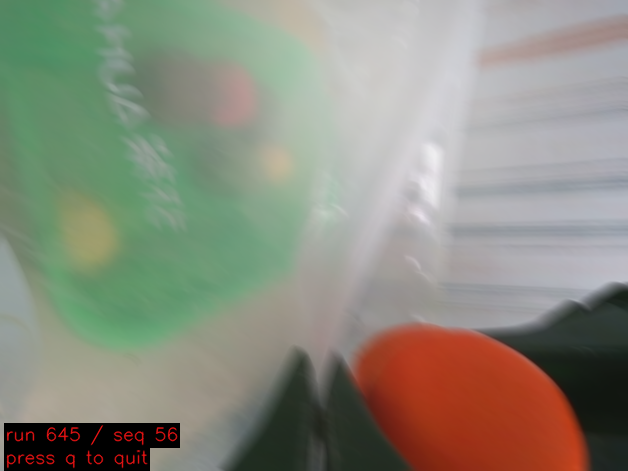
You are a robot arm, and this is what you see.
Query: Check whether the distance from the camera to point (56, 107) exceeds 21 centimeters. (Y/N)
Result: Y
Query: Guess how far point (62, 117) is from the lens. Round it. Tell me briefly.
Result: Its depth is about 28 centimeters.
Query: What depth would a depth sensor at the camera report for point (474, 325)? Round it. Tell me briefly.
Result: Depth: 73 centimeters.
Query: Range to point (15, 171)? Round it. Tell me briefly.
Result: The camera is 27 centimeters from point (15, 171).
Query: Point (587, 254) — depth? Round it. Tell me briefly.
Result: Its depth is about 63 centimeters.
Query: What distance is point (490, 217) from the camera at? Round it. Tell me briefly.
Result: Roughly 69 centimeters.
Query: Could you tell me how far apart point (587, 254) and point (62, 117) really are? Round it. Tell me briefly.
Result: I'd say 74 centimeters.
